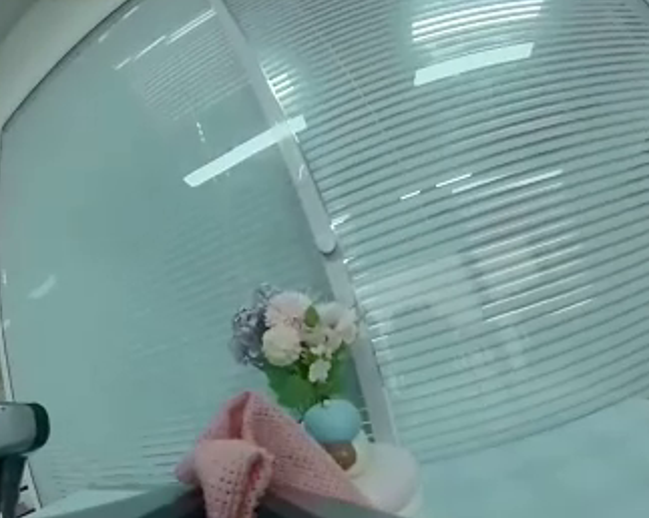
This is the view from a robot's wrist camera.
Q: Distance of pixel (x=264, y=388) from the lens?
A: ~50.3 centimetres
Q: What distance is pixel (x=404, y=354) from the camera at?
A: ~48.2 centimetres
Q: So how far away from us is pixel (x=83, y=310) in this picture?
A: ~60.0 centimetres
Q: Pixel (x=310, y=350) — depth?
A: ~32.3 centimetres
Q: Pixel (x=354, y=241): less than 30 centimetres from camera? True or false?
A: false
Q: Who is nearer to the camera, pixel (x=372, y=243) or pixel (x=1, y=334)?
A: pixel (x=372, y=243)
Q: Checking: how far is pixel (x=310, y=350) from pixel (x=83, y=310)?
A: ~65.2 centimetres
